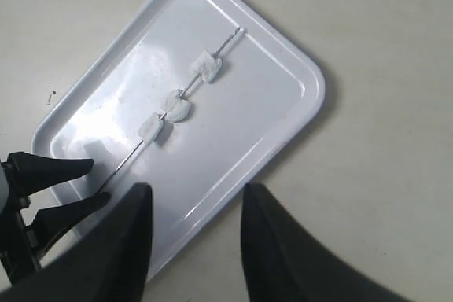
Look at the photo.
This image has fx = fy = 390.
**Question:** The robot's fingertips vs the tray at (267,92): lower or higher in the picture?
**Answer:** lower

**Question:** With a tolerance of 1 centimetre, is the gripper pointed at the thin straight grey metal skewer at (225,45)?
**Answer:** no

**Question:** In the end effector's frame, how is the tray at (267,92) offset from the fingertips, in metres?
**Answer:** 0.058 right, then 0.028 down, then 0.202 forward

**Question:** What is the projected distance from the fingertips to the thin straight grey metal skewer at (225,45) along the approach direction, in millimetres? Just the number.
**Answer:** 239

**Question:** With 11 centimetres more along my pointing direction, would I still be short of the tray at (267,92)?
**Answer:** yes

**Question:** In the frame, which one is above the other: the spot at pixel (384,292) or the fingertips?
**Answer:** the fingertips

